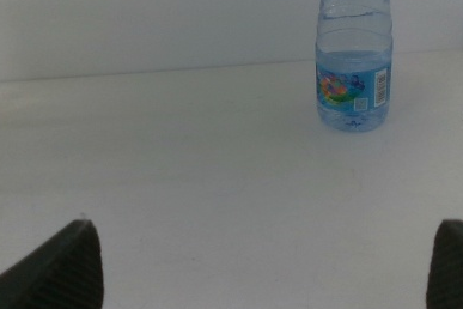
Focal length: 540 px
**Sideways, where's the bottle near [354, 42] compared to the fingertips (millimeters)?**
91 millimeters right, roughly.

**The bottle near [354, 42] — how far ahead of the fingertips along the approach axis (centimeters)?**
Around 34.5 centimeters to go.

